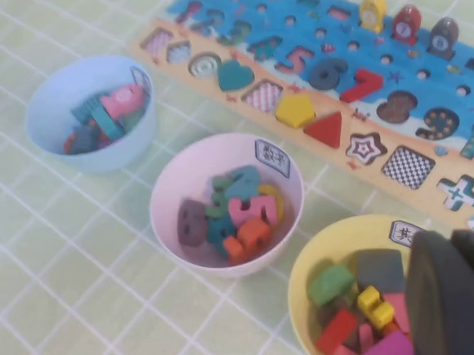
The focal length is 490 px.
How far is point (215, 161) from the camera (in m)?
0.436
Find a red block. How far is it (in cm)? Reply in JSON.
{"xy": [335, 330], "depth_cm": 33.9}
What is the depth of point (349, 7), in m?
0.535
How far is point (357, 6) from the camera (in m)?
0.534
